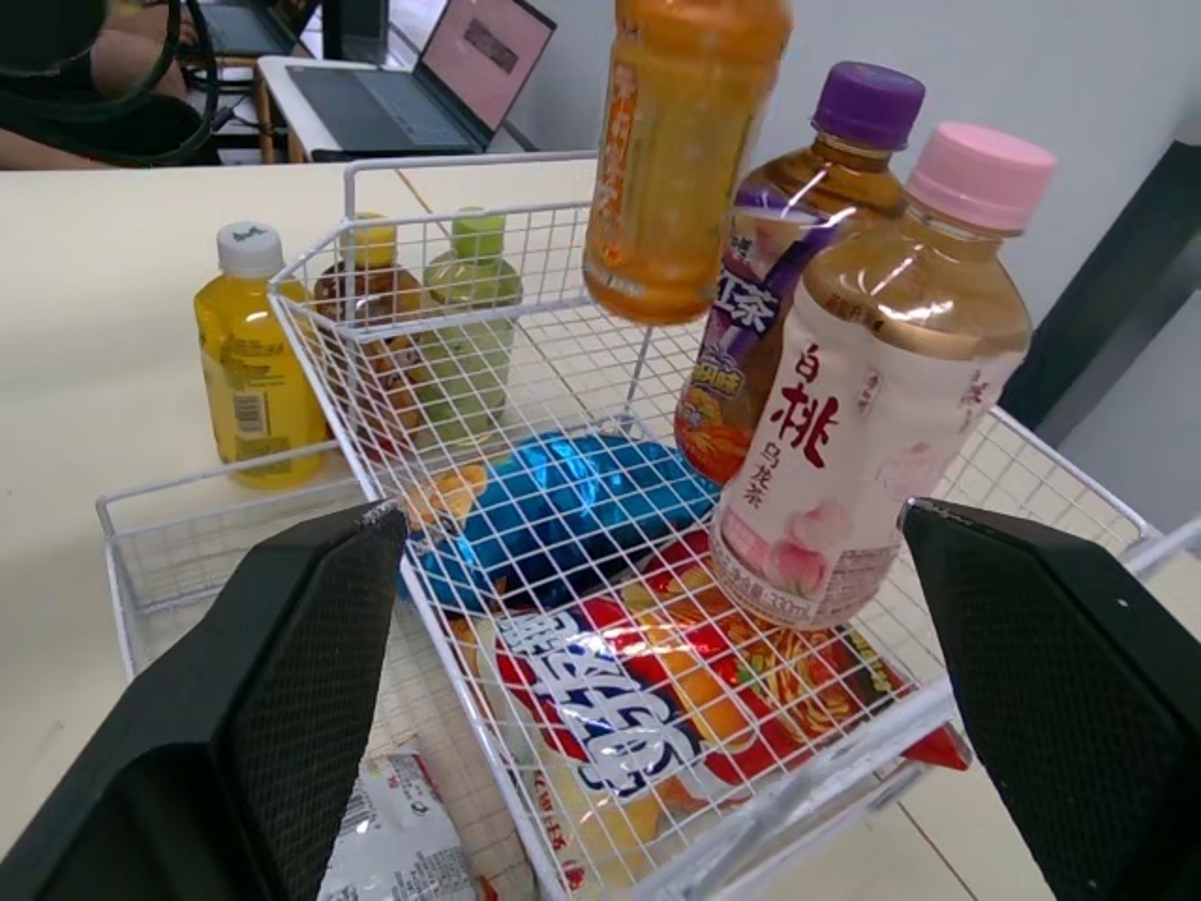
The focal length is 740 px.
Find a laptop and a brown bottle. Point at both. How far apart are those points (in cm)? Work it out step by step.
Laptop: at (447, 107), depth ≈ 114.3 cm
Brown bottle: at (828, 188), depth ≈ 24.1 cm
Offset in the image plane ≈ 55.5 cm
Depth offset = 114.3 - 24.1 = 90.2 cm
Total distance = √(offset in the image plane² + depth offset²) = √(55.5² + 90.2²) = 105.9 cm
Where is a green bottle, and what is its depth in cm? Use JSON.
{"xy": [470, 280], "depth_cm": 42.9}
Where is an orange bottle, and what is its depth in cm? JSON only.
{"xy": [695, 66], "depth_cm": 25.2}
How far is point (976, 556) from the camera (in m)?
0.087
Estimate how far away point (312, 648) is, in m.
0.070
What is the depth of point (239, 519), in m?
0.416
